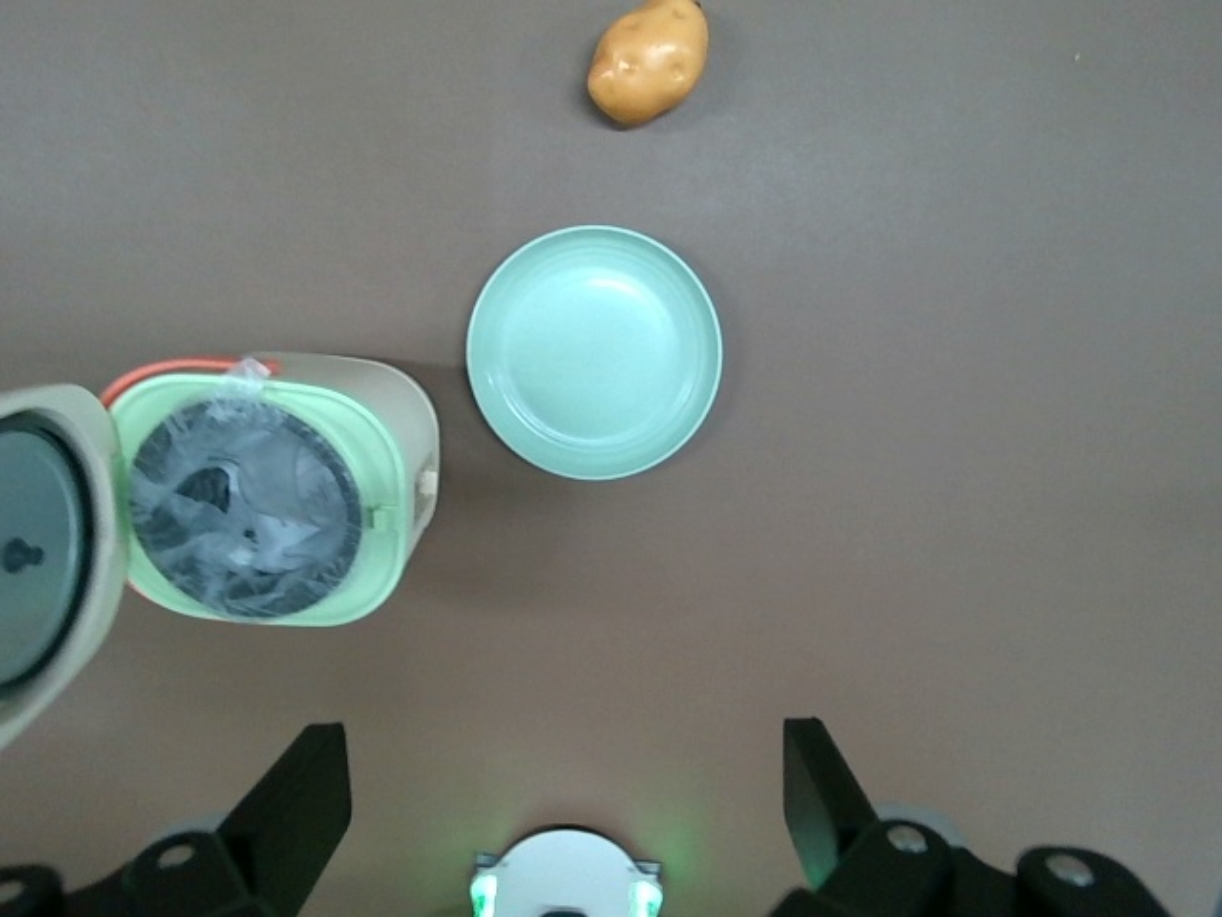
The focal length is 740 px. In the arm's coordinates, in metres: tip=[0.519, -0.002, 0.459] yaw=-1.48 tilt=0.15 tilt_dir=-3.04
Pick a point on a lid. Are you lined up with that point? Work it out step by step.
Lid: pixel (62, 545)
Spot straight below the gripper: (607, 368)
Offset right in the image ~ -0.303 m
Offset up in the image ~ -0.058 m
Image right, in the arm's axes = (cos(yaw), sin(yaw)) = (cos(-1.48), sin(-1.48)) = (0.091, -0.996)
Image up, in the arm's axes = (-sin(yaw), cos(yaw)) = (0.996, 0.091)
Move = offset right * image right + offset up * image up = -0.303 * (0.091, -0.996) + (-0.058) * (0.996, 0.091) = (-0.085, 0.297) m
Target = tip + move = (0.519, -0.002) + (-0.085, 0.297) = (0.434, 0.295) m
Distance to move = sqrt((-0.085)**2 + 0.297**2) = 0.309 m
Lined up (within 0.02 m)? 0.309 >= 0.02, so no
